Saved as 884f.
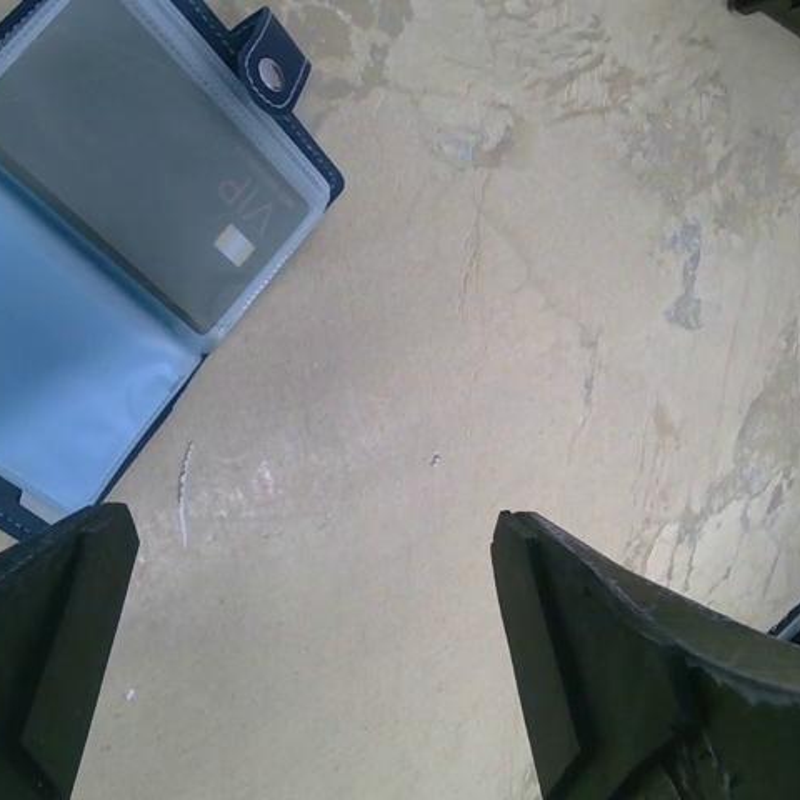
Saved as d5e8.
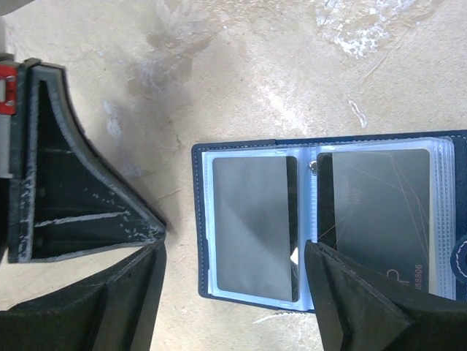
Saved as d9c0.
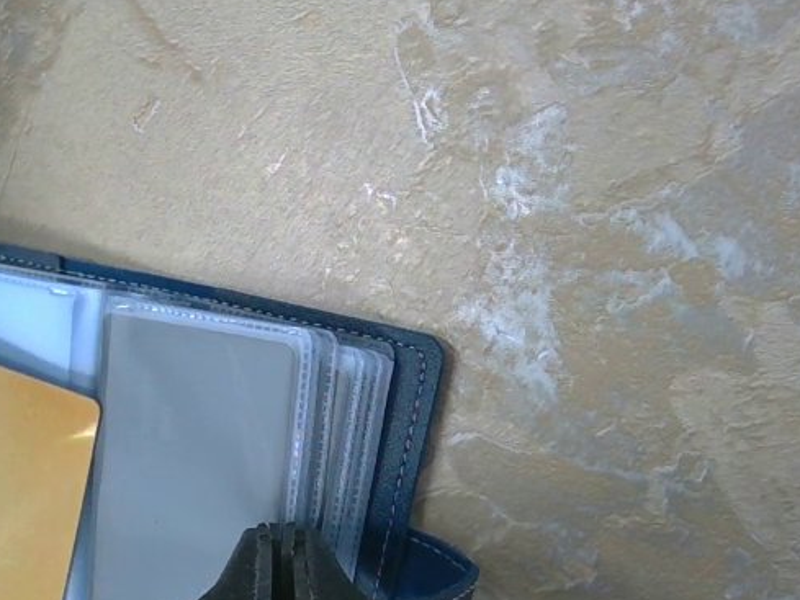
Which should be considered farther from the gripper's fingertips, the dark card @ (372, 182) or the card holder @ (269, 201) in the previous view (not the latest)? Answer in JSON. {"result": "dark card"}
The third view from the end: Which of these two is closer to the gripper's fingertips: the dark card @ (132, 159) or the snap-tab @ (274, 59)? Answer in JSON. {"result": "dark card"}
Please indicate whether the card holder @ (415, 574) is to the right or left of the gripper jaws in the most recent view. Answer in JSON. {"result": "right"}
